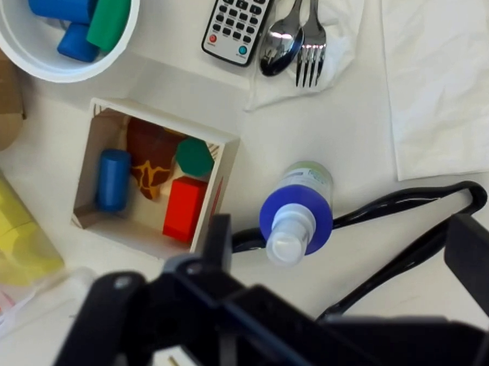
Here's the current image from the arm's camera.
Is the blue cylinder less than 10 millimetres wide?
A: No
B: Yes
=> A
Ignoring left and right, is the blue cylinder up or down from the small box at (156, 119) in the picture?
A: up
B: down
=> B
